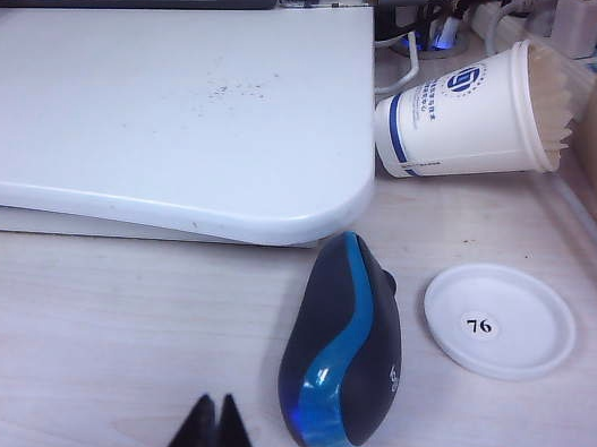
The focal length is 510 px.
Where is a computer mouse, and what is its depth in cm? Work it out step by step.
Location: (341, 361)
Opposite edges: (293, 330), (400, 366)
Size in the image = √((400 − 293)² + (366 − 330)²) = 113 px
Real size ≈ 4.6 cm
Depth = focal length × real size ÷ size in the image = 510 × 4.6 ÷ 113 = 20.8 cm
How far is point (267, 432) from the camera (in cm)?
22.2
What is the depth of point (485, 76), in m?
0.289
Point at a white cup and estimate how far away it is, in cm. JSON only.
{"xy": [467, 121], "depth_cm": 29.0}
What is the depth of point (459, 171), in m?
0.314
